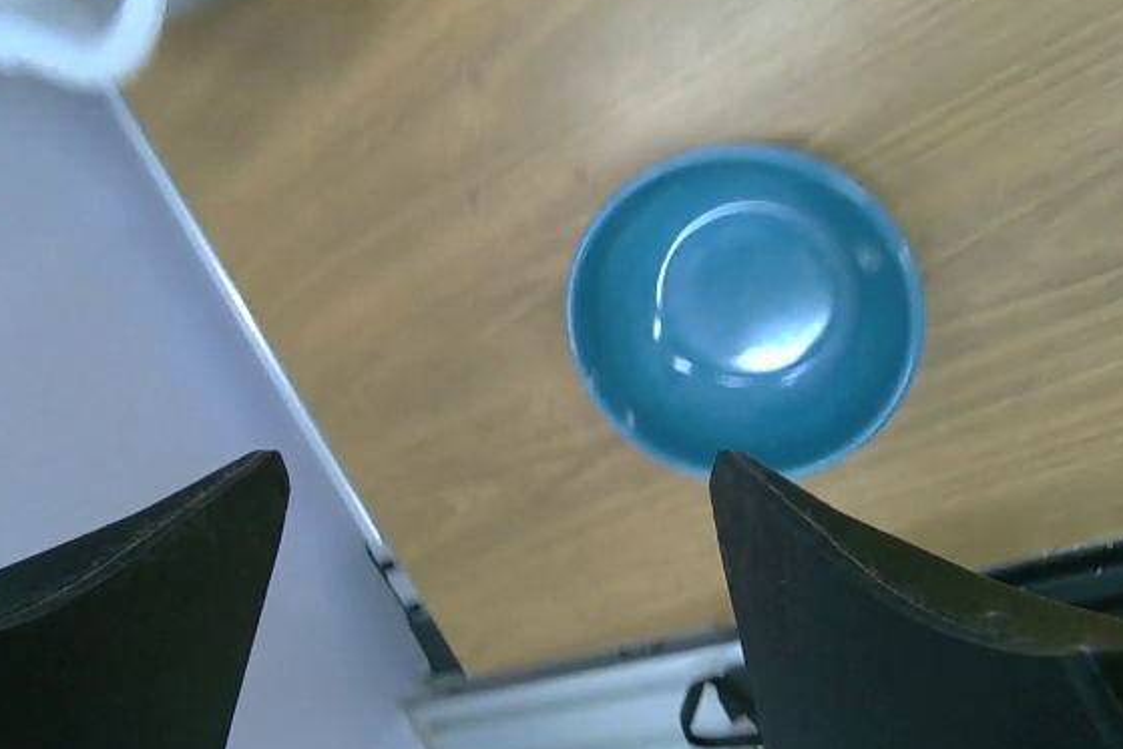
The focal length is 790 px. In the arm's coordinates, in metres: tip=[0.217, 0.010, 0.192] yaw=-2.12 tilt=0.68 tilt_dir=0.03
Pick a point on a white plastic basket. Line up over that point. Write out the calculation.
White plastic basket: at (57, 23)
Going straight down, the gripper lands at: (692, 284)
Offset right in the image ~ -0.203 m
Offset up in the image ~ 0.093 m
Image right, in the arm's axes = (cos(yaw), sin(yaw)) = (cos(-2.12), sin(-2.12)) = (-0.522, -0.853)
Image up, in the arm's axes = (-sin(yaw), cos(yaw)) = (0.853, -0.522)
Move = offset right * image right + offset up * image up = -0.203 * (-0.522, -0.853) + 0.093 * (0.853, -0.522) = (0.185, 0.125) m
New position = tip + move = (0.217, 0.010) + (0.185, 0.125) = (0.402, 0.135) m
Length of the move = sqrt(0.185**2 + 0.125**2) = 0.223 m
Already lined up (within 0.02 m)? 0.223 >= 0.02, so no
